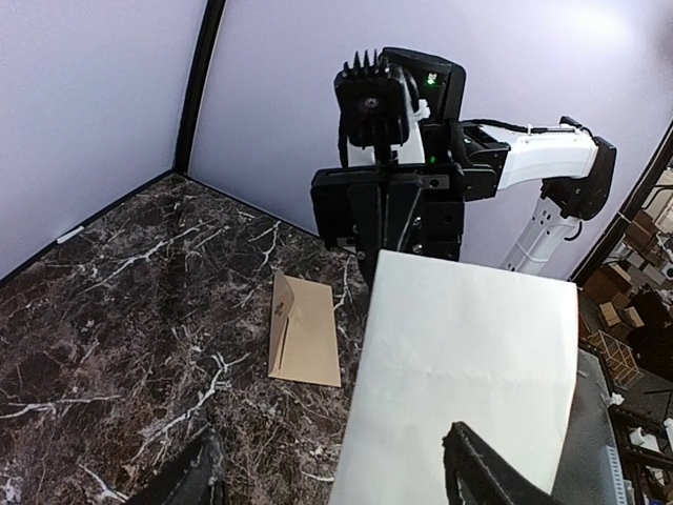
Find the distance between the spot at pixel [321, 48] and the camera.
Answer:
653 millimeters, roughly.
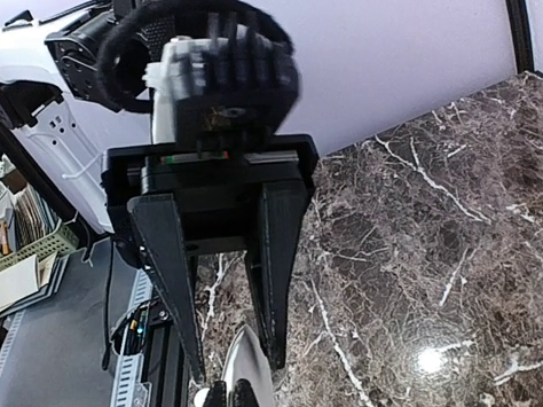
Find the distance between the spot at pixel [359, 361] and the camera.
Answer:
398 millimeters, roughly.
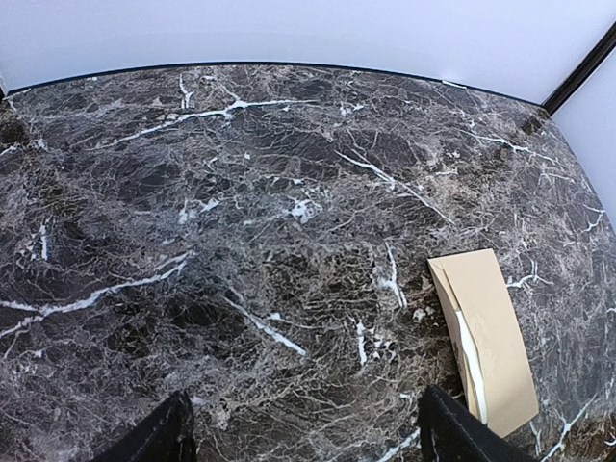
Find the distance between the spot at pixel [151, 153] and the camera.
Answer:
326 millimeters, roughly.
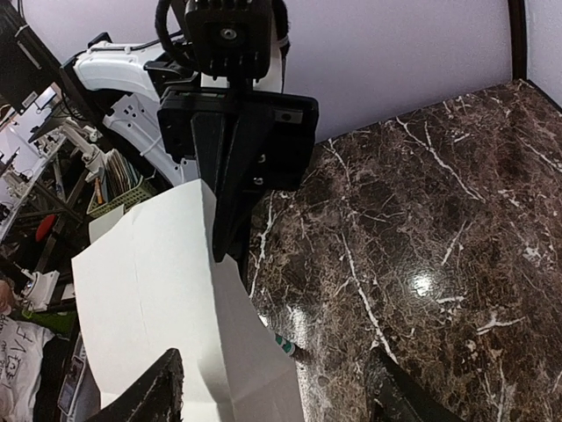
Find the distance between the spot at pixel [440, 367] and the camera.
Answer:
298 millimeters, roughly.
